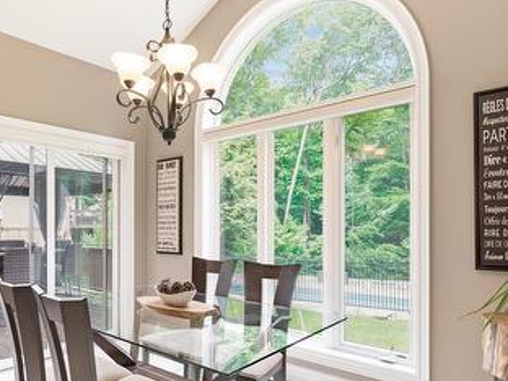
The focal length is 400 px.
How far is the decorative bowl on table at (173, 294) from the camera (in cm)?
234.2
